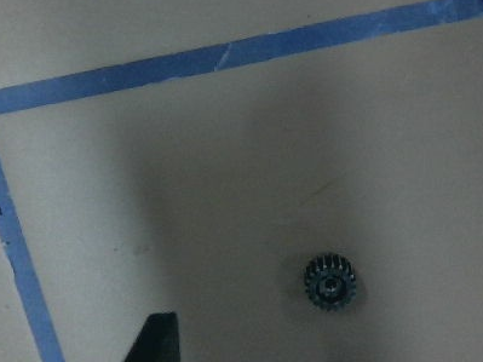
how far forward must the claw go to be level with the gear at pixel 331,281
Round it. approximately 8 cm
